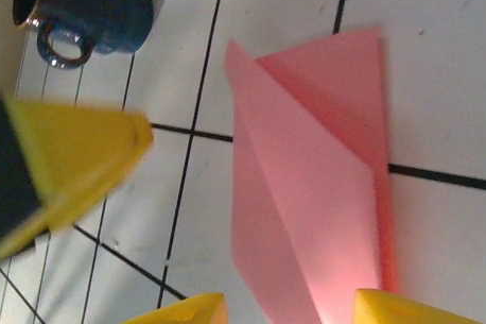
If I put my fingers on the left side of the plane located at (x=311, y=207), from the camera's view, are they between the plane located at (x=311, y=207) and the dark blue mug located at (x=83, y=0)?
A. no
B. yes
B
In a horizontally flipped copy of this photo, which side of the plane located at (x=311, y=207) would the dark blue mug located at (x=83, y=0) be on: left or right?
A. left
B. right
B
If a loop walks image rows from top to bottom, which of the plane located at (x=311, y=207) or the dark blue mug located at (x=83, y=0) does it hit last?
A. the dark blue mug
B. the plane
B
